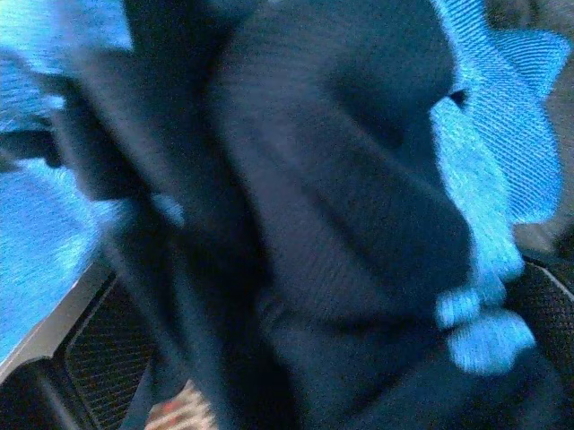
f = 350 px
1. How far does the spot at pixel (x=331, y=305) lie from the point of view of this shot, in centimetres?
7.4 cm
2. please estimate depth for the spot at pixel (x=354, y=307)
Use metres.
0.073 m
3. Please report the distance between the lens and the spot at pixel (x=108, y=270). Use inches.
3.2 in
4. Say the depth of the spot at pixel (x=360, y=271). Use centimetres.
7.2 cm
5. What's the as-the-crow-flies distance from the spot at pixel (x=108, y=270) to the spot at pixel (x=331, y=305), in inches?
2.0 in
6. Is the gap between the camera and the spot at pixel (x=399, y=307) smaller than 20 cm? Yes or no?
yes
